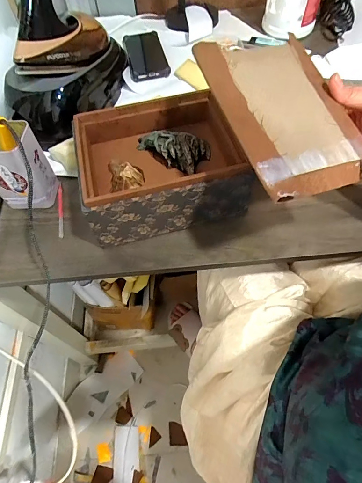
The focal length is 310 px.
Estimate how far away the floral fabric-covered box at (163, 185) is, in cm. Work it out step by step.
Edge pixels: (79, 189), (246, 156)
True size across the view ≈ 24.5 cm
Apparent size = √((246 − 79)² + (189 − 156)²) = 170 px
Depth = focal length × true size ÷ apparent size = 310 × 24.5 ÷ 170 = 44.7 cm
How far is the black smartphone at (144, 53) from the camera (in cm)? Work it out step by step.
Edge pixels: (141, 33), (152, 79)
True size across the view ≈ 10.3 cm
Apparent size = √((152 − 141)² + (79 − 33)²) = 47 px
Depth = focal length × true size ÷ apparent size = 310 × 10.3 ÷ 47 = 67.9 cm
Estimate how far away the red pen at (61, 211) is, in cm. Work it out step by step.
Edge pixels: (60, 183), (61, 239)
True size across the view ≈ 8.4 cm
Apparent size = √((61 − 60)² + (239 − 183)²) = 56 px
Depth = focal length × true size ÷ apparent size = 310 × 8.4 ÷ 56 = 46.5 cm
